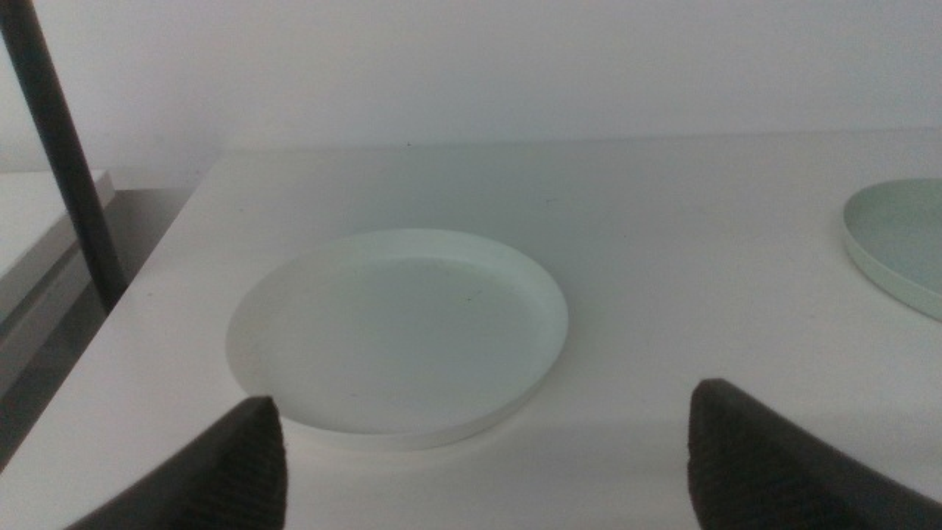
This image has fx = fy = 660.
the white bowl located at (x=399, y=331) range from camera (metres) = 0.379
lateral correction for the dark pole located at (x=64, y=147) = left
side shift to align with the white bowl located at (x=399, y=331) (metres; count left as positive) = +0.045
